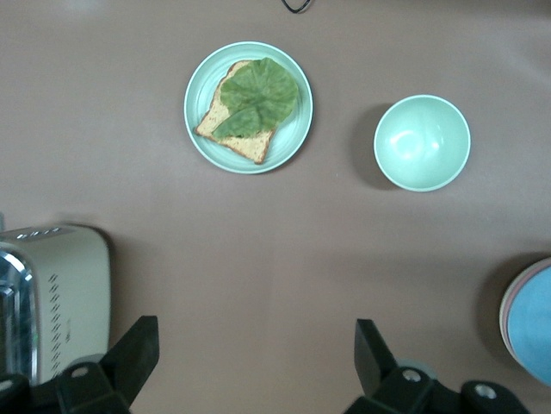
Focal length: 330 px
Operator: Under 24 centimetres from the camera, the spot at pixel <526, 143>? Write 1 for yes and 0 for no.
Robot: 0
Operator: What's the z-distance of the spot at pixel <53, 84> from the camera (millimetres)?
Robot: about 552 millimetres
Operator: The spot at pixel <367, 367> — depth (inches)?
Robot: about 5.1 inches
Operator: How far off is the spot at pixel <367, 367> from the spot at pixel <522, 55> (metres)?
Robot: about 0.582 metres
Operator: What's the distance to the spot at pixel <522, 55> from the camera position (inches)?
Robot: about 19.7 inches
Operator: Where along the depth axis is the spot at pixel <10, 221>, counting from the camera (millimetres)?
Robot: about 577 millimetres
